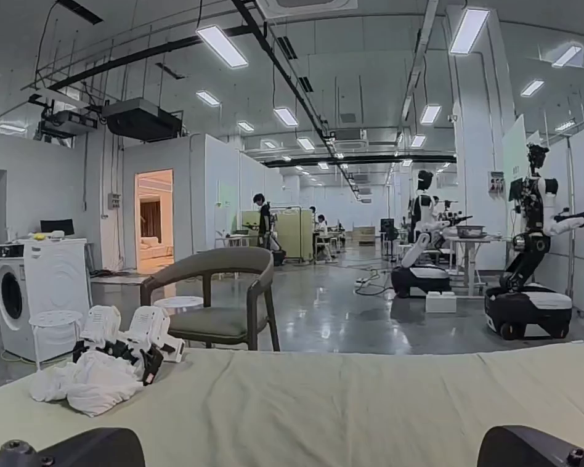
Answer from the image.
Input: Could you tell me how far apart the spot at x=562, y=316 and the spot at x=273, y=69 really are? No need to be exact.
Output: 6.7 metres
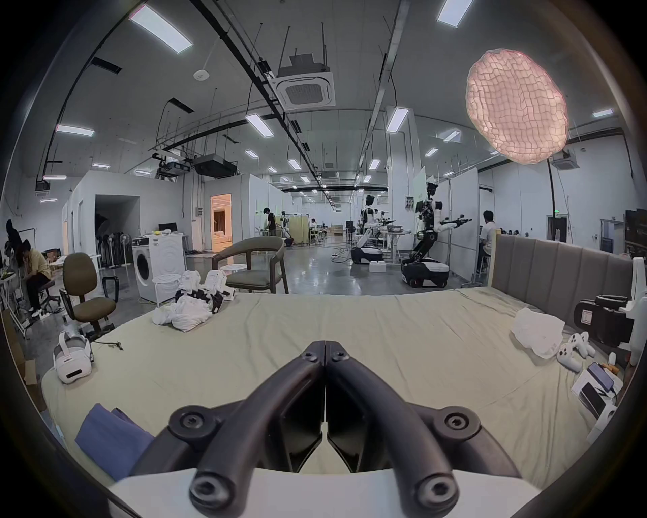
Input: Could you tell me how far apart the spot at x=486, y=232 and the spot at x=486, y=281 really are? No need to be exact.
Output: 0.9 metres
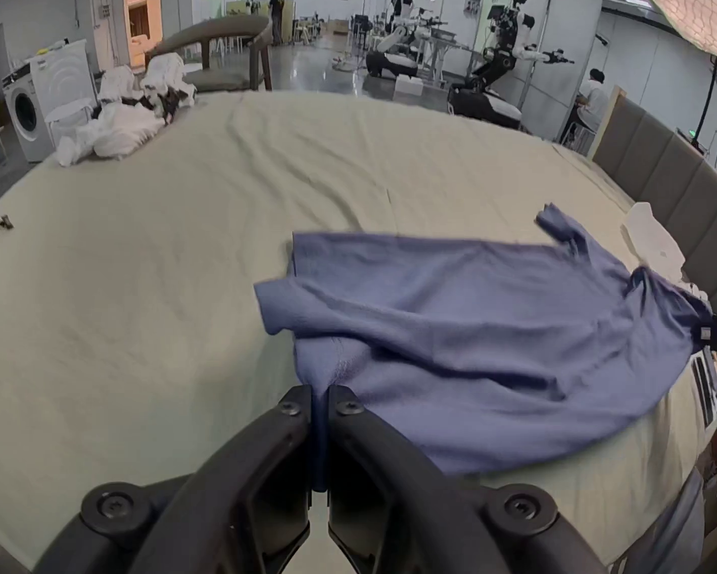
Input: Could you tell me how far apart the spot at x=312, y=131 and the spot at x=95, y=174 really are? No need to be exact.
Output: 0.5 metres
